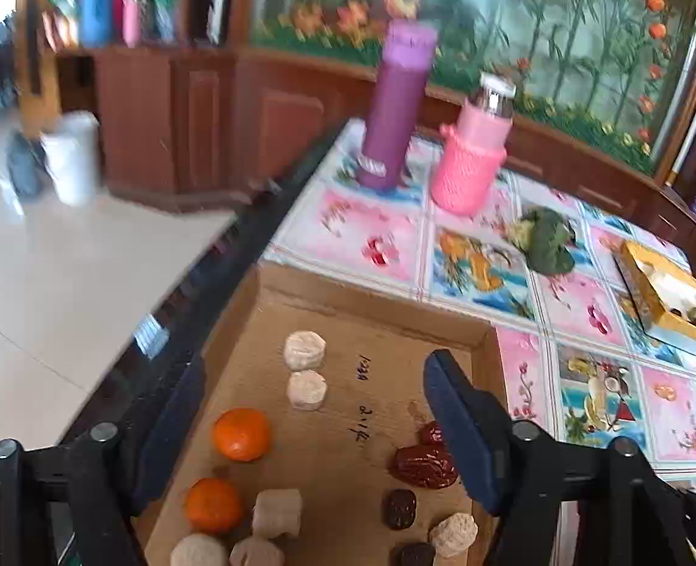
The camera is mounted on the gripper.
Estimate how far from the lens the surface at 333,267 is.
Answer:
Approx. 36.4 cm.
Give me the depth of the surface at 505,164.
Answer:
Approx. 123.9 cm.
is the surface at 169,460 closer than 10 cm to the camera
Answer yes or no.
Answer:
Yes.
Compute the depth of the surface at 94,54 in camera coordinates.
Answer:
Approx. 103.6 cm.
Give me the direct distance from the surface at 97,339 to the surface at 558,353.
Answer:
Approx. 122.3 cm.
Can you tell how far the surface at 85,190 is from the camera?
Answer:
Approx. 142.8 cm.
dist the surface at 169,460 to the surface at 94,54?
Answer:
Approx. 165.8 cm.
